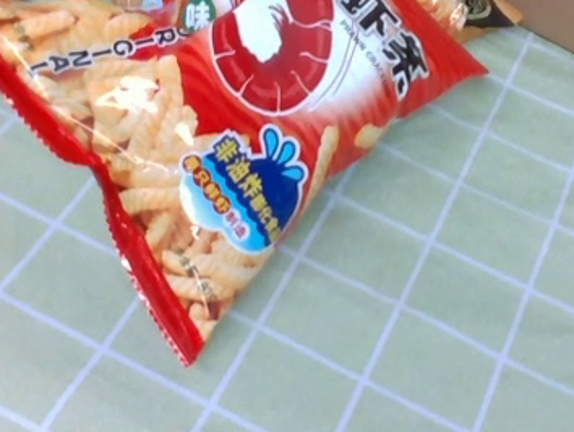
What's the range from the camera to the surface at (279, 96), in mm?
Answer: about 396 mm
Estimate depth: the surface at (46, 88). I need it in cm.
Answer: about 37.8 cm
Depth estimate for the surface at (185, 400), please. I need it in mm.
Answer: about 382 mm
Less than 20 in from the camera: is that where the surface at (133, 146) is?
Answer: yes
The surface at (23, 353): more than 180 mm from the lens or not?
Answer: yes
